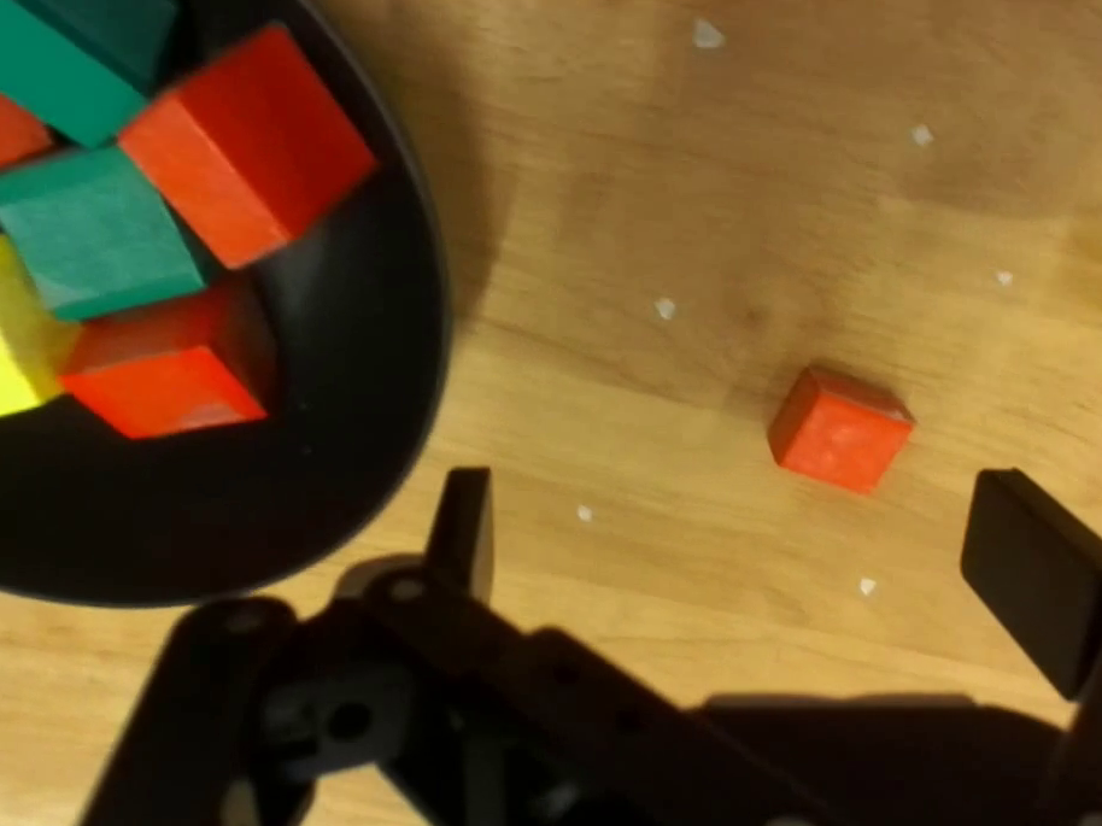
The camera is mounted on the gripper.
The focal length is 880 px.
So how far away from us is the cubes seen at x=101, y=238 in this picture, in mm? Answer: about 208 mm
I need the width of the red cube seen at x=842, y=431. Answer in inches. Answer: about 1.4 in
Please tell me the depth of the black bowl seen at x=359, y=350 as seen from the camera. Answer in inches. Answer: about 9.3 in
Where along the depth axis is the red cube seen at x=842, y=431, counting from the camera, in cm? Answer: about 25.8 cm
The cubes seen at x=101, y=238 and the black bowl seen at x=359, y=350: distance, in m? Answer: about 0.065 m
